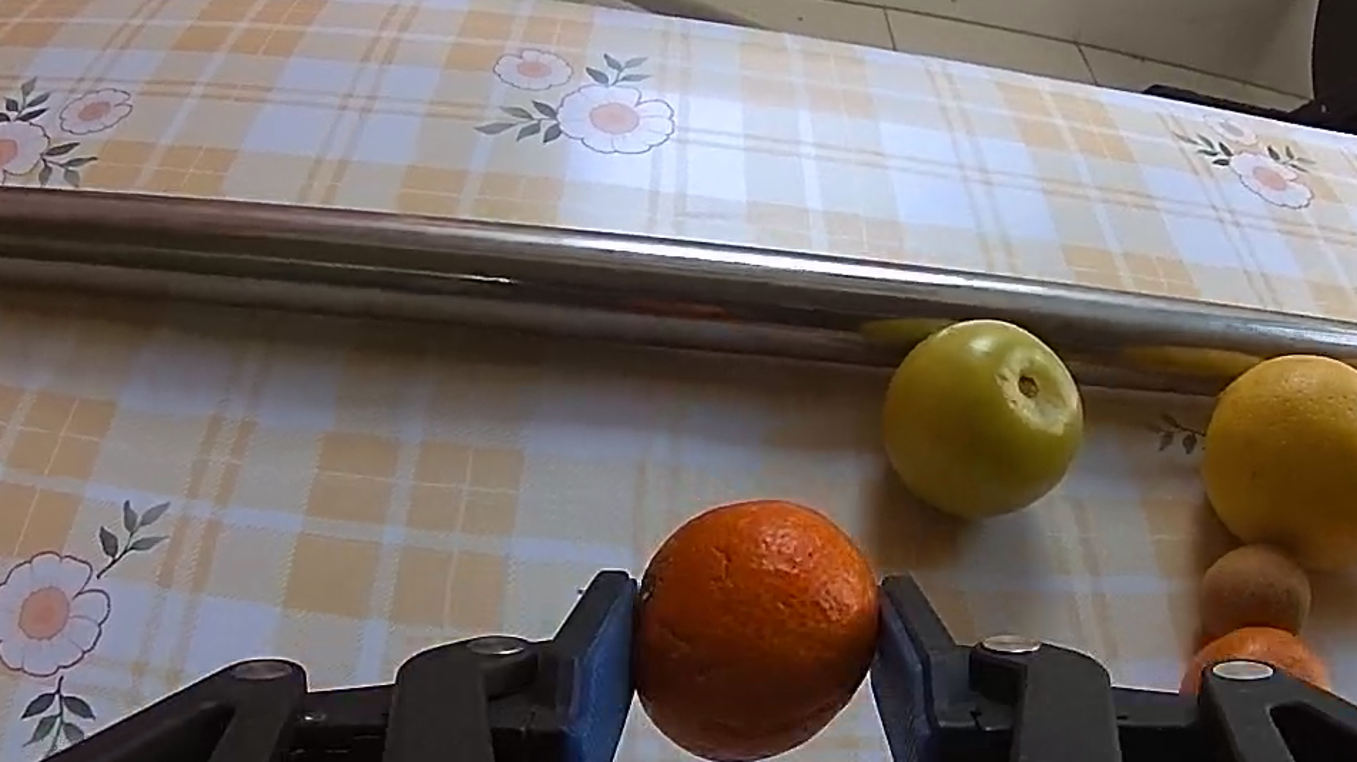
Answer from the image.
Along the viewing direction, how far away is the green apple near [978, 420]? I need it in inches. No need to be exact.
9 inches
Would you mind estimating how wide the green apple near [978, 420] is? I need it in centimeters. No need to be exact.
5 centimeters
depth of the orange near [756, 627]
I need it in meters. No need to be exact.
0.13 meters
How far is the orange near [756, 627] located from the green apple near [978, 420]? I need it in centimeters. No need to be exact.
12 centimeters
